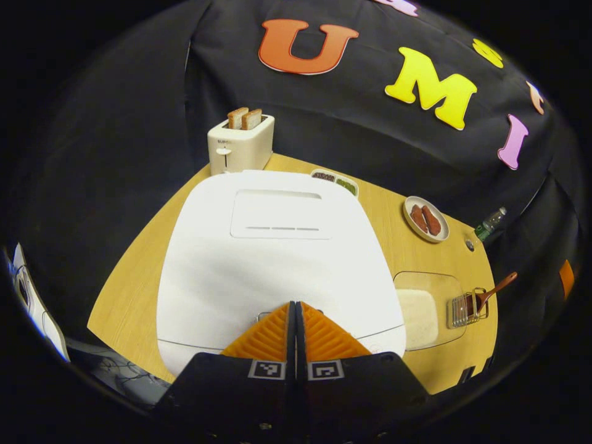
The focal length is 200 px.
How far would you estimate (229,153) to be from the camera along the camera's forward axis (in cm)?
40.3

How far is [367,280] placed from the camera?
0.163m

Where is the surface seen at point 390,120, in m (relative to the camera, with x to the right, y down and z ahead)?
(0.318, -0.396, 0.533)

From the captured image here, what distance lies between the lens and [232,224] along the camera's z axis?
0.184m

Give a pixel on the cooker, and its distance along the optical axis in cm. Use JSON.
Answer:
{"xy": [278, 246], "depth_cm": 17.6}

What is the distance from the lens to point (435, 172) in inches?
24.19

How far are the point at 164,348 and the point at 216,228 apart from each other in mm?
135

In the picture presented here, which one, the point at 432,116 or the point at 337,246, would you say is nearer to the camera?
the point at 337,246

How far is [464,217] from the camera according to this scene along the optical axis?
656mm

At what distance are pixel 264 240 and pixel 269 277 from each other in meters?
0.040

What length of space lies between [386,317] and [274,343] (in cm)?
10.6

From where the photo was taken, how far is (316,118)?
0.590 metres

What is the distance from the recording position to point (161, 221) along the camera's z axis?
1.258 ft

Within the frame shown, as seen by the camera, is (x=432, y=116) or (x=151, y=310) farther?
(x=432, y=116)

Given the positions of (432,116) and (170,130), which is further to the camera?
(170,130)

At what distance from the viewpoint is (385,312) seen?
0.143 metres

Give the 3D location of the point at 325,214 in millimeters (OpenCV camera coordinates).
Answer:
(32, -9, 212)

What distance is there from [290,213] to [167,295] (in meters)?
0.150
